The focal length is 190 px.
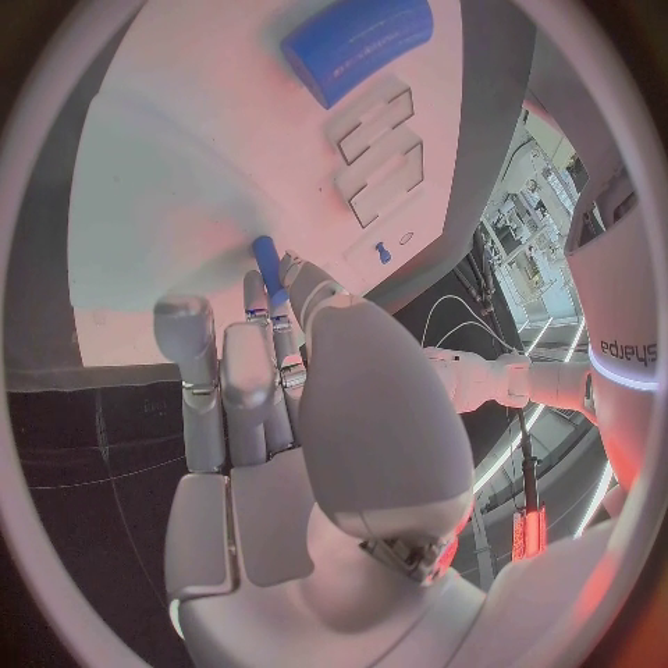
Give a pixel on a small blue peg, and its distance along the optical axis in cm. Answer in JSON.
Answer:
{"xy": [267, 269], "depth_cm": 12.0}

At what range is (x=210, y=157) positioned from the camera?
72mm

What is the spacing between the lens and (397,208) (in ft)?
0.580

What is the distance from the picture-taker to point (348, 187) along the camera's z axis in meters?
0.121

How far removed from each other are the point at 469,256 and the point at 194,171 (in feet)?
2.934

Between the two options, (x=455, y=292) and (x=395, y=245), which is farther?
(x=455, y=292)

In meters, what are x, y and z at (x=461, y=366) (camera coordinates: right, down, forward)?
(0.261, 0.053, 0.309)

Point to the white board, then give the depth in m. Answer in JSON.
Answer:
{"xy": [183, 169], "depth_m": 0.067}

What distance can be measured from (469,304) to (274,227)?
2.590 feet

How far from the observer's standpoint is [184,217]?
0.088m

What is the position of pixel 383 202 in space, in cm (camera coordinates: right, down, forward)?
(4.7, -8.8, 14.0)

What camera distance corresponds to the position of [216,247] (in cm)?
12.0

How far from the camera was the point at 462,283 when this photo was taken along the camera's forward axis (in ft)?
2.083

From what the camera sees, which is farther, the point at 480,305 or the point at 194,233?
the point at 480,305

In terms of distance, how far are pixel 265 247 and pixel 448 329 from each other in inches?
29.50

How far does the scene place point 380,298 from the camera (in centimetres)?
43.7

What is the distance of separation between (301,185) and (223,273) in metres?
0.087

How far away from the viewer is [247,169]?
88 mm

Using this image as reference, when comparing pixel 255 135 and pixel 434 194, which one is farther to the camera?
pixel 434 194
